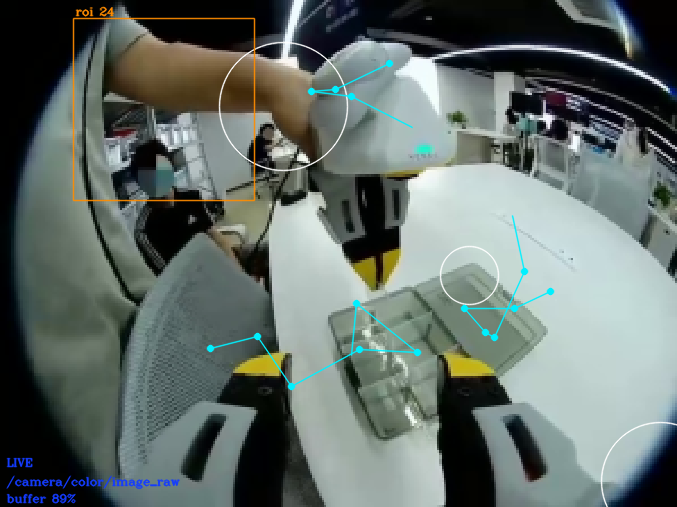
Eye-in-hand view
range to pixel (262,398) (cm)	6.6
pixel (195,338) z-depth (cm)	19.9
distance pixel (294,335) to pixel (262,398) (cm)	24.7
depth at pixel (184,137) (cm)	192.2
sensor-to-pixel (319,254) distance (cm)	46.0
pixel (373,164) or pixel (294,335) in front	pixel (373,164)
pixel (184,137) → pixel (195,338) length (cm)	312.1
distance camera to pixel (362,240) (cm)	18.8
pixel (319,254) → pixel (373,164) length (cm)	37.5
